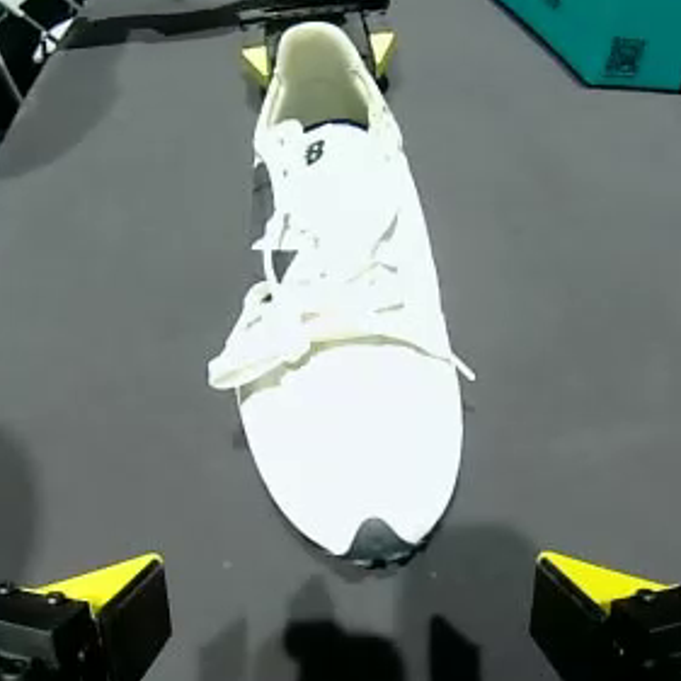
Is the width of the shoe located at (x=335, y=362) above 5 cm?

yes

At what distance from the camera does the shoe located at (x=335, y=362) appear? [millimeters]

approximately 206 mm

